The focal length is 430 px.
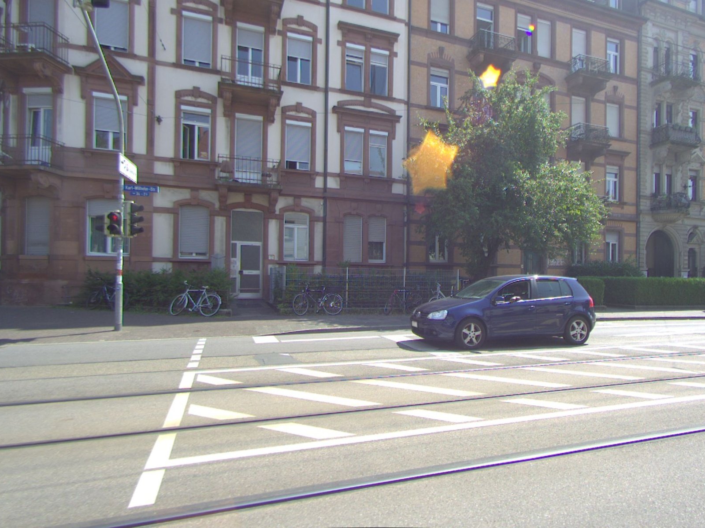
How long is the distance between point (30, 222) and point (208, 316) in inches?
339

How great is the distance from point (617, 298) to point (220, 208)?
1735cm

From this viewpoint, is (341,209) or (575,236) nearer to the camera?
(575,236)

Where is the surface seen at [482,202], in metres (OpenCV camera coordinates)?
(4.86, -2.22, 15.96)

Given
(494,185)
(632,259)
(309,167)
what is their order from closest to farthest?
(494,185) < (309,167) < (632,259)

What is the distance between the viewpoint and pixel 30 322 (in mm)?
11957

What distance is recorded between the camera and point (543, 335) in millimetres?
9970

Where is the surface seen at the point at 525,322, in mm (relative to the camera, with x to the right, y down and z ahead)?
(3590, 1172, 8778)

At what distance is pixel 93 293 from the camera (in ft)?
50.6

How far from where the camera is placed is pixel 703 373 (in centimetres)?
637

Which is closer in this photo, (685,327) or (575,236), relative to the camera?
(685,327)

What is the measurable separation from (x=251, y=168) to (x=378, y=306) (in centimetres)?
812

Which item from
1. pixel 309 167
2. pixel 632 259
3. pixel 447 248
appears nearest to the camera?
pixel 309 167

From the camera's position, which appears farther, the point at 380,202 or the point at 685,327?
the point at 380,202

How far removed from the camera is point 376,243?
20407 millimetres

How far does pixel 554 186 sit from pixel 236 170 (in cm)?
1238

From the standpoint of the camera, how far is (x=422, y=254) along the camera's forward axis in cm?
2054

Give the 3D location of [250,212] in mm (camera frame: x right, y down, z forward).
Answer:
(-4223, -2073, 18430)

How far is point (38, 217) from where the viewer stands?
16559 mm

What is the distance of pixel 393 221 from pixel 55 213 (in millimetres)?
12996

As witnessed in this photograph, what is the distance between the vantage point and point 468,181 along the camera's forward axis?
14.7 metres

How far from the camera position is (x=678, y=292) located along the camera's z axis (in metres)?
18.1

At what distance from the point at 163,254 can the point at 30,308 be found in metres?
4.39
